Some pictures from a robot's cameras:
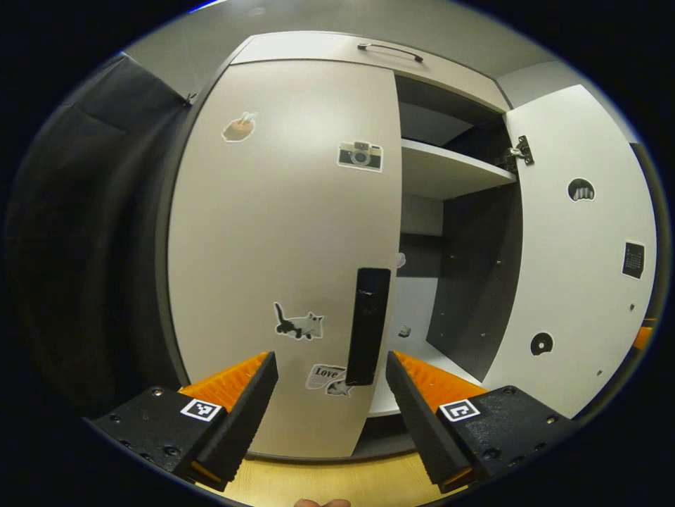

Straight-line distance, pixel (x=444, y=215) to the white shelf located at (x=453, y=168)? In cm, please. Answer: 24.3 centimetres.
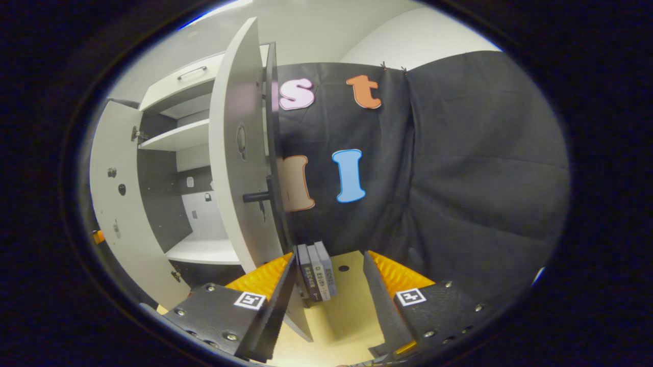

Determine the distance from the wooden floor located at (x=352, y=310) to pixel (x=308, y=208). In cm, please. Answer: 42.6 centimetres.
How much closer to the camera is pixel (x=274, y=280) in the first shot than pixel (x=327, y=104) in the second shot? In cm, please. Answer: 33.0 centimetres.
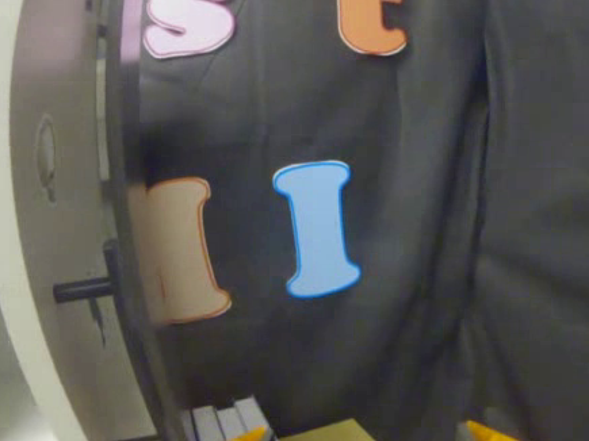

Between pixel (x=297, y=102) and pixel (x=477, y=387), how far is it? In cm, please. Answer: 59.0 centimetres.
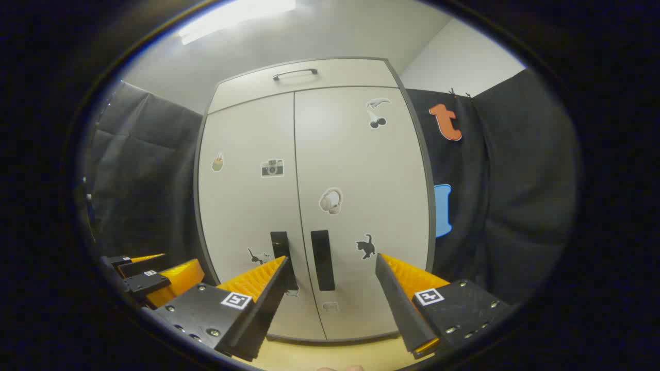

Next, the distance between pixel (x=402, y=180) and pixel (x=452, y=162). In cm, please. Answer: 47.2 centimetres.
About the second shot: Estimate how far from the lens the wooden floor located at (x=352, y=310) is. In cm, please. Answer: 34.1 centimetres.
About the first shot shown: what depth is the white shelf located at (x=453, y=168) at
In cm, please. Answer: 30.5 centimetres.
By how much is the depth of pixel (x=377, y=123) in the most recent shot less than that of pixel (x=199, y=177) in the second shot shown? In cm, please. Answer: 17.0 centimetres.
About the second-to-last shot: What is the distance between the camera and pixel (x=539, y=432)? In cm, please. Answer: 49.7 centimetres.
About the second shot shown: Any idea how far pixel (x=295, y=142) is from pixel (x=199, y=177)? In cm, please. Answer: 35.2 centimetres.
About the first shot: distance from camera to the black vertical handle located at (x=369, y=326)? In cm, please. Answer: 18.9 centimetres.
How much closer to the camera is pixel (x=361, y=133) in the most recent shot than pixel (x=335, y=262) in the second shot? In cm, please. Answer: 37.5 centimetres.
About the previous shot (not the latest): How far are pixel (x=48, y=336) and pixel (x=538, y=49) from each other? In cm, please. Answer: 70.5 centimetres.
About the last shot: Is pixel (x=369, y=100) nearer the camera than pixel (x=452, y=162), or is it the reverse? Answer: Pixel (x=369, y=100).
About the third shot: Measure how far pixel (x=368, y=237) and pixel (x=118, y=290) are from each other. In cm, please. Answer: 50.9 centimetres.
